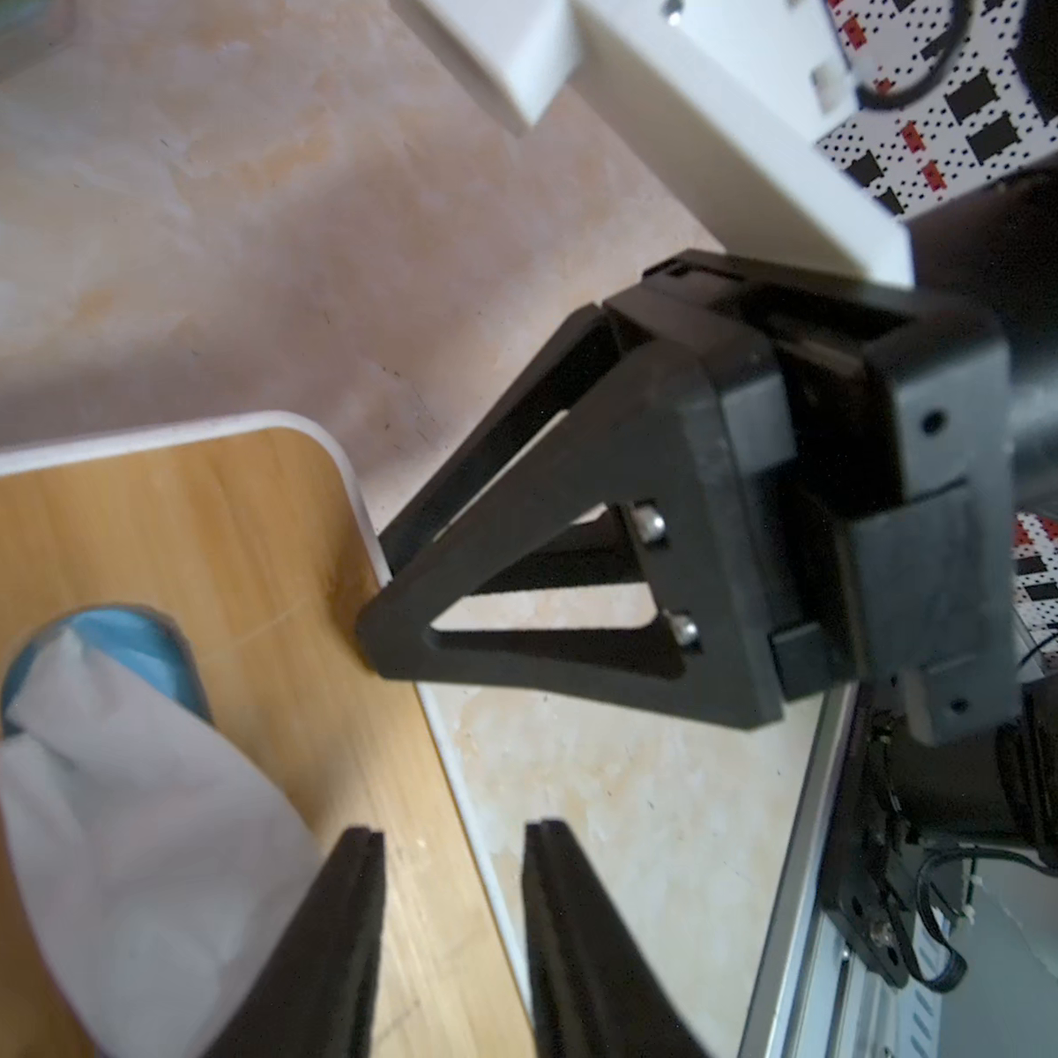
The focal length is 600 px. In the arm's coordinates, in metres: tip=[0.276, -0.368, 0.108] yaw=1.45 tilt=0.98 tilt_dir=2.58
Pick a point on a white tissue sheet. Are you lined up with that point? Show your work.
White tissue sheet: at (167, 857)
Where the gripper would land if it went straight down: (364, 841)
Error right in the picture ≈ -0.039 m
Error up in the picture ≈ 0.000 m
Picture right, in the arm's axes = (cos(yaw), sin(yaw)) = (cos(1.45), sin(1.45)) = (0.121, 0.993)
Picture up, in the arm's axes = (-sin(yaw), cos(yaw)) = (-0.993, 0.121)
Move = error right × picture right + error up × picture up = -0.039 × (0.121, 0.993) + 0.000 × (-0.993, 0.121) = (-0.005, -0.039) m
Target = tip + move = (0.276, -0.368) + (-0.005, -0.039) = (0.271, -0.407) m
Length of the move = √((-0.005)² + (-0.039)²) = 0.039 m
Lined up (within 0.02 m)? 0.039 ≥ 0.02, so no
